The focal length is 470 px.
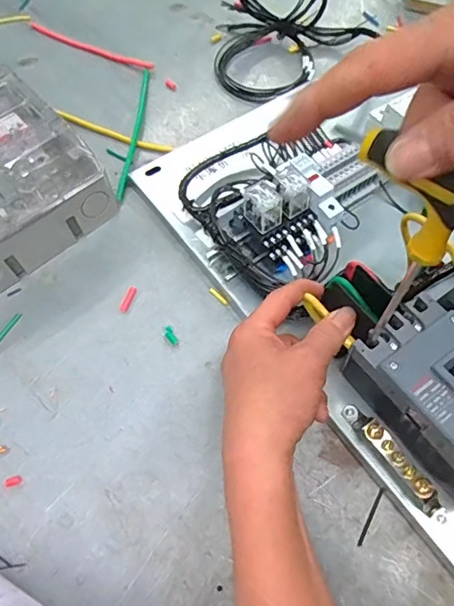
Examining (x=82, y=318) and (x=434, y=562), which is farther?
(x=82, y=318)

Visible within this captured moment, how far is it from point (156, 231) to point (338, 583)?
13.60 inches

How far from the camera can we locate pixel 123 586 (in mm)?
339

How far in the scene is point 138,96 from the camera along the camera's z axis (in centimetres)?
58.5

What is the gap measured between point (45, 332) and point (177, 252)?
0.147m

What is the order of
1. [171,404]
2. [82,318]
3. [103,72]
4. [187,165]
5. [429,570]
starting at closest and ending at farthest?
[429,570] → [171,404] → [82,318] → [187,165] → [103,72]

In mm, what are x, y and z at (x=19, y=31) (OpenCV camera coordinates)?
(-293, -382, 667)

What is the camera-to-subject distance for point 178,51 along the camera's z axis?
2.067 ft

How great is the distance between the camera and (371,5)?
0.667m

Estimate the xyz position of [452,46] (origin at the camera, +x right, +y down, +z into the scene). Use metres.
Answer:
(0.085, -0.097, 0.178)

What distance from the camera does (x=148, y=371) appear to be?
0.419m

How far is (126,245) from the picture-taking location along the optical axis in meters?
0.483

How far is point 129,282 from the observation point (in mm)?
462

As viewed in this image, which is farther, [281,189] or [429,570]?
[281,189]

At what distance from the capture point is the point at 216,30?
25.47 inches

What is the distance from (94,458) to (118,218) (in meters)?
0.244

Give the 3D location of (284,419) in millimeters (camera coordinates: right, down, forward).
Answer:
(36, 74, 301)

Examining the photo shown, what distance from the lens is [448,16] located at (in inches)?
7.01

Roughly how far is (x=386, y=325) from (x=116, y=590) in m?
0.273

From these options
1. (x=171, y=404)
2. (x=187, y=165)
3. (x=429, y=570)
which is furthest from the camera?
(x=187, y=165)

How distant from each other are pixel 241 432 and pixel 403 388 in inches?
4.49

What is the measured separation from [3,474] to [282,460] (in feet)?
0.778

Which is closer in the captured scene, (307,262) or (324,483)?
(324,483)
